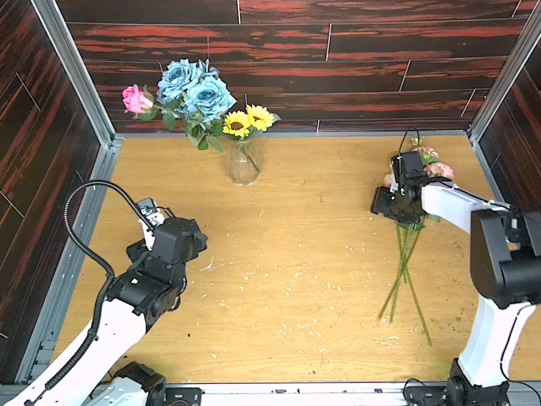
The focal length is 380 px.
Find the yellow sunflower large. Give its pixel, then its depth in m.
(236, 123), 0.974 m
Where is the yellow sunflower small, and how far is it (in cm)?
(260, 117), 96.0 cm
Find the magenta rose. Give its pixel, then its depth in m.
(135, 100), 0.744 m
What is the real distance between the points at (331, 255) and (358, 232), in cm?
10.2
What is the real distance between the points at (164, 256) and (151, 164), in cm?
60.0
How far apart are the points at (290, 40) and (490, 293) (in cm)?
72.0
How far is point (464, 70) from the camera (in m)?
1.08
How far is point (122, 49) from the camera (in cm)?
100.5
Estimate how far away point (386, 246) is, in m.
0.98
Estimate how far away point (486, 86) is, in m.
1.12
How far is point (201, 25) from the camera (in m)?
0.95
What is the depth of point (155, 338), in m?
0.84
